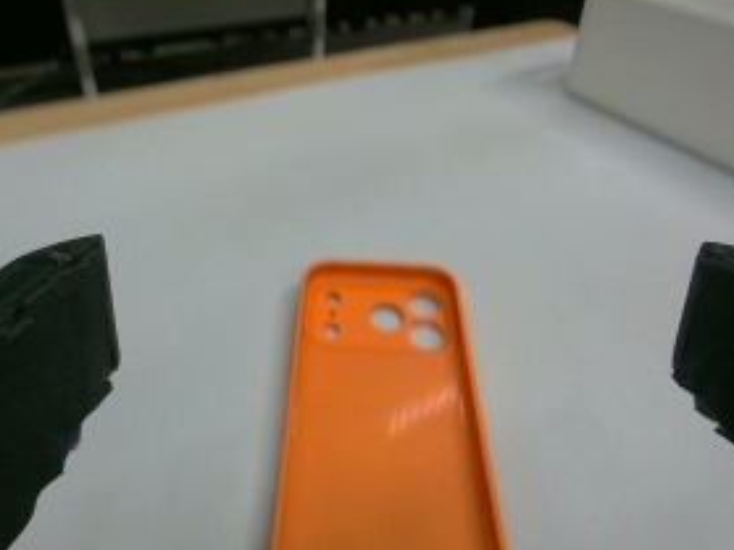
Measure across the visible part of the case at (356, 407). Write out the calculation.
Real span ≈ 7.7 cm
Endpoints: (285, 407), (480, 407)
Span in the image = 480 - 285 = 195 px
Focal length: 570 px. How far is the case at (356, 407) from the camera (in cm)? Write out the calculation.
Distance from the camera = focal length × real span / span in the image = 570 × 7.7 / 195 = 22.5 cm
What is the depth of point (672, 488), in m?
0.211
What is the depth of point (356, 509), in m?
0.196
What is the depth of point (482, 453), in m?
0.209
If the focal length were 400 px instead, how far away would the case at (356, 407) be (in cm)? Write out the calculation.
Distance from the camera = focal length × real span / span in the image = 400 × 7.7 / 195 = 15.8 cm
